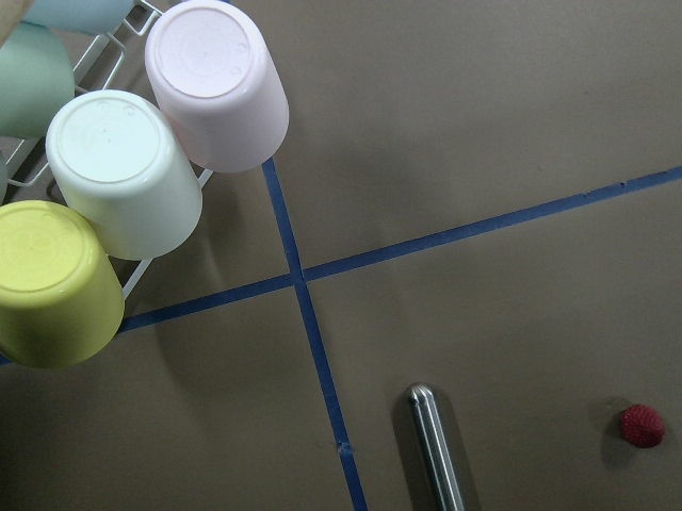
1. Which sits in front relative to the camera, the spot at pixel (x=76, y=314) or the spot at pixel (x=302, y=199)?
spot at pixel (x=76, y=314)
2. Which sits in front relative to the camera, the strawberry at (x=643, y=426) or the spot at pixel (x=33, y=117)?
spot at pixel (x=33, y=117)
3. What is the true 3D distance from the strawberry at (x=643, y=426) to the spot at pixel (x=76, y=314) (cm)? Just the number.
37.8
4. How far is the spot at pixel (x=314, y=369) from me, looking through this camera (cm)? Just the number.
37.9
